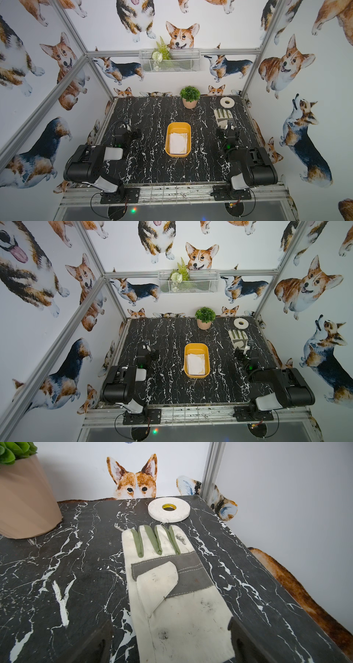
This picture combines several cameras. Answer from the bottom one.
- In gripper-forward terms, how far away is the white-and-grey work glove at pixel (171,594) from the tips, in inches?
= 3.1
